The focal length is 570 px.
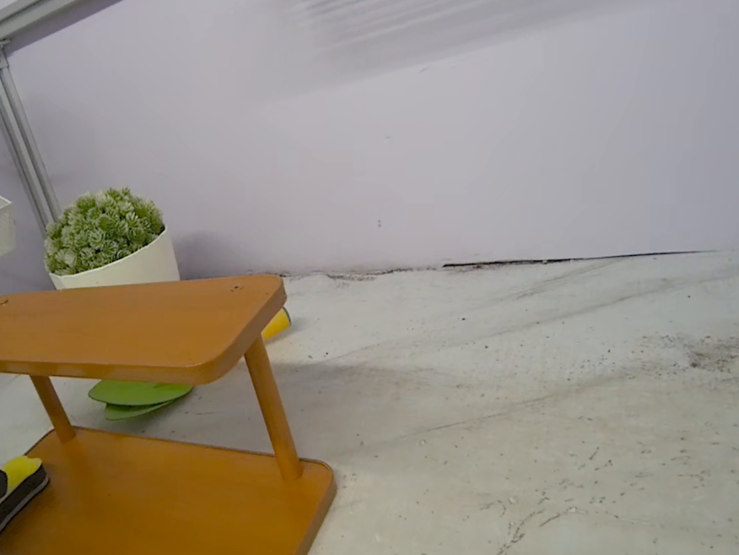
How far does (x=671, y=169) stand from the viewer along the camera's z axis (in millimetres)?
573

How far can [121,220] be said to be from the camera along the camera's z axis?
55.1 centimetres

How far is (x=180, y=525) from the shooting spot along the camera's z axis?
356 millimetres

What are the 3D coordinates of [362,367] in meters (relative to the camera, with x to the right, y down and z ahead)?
(-0.010, 0.075, 0.517)

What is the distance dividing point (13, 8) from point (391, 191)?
54.7 cm

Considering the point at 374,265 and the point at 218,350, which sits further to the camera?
the point at 374,265

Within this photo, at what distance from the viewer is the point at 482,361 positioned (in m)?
0.496

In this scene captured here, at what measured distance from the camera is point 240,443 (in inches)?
17.45

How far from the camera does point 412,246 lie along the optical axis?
66.8cm

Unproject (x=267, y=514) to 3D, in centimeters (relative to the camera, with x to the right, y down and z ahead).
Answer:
(-6.6, 14.4, 35.7)

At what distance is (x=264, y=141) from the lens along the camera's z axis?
67.1cm

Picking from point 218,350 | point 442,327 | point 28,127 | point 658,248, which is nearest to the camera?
point 218,350

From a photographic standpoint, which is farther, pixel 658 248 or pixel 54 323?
pixel 658 248

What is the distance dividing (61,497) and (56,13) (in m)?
0.585

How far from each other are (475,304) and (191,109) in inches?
15.49

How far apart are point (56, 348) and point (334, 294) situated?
380 mm

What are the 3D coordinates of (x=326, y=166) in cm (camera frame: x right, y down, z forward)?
(-5.4, -11.5, 66.0)

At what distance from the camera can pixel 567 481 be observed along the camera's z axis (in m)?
0.373

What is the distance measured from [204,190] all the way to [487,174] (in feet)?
1.111

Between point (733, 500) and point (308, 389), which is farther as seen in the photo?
point (308, 389)

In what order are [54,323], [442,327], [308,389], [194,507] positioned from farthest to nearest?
[442,327], [308,389], [194,507], [54,323]

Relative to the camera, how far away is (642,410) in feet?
1.380

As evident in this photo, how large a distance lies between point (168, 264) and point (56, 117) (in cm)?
36.3
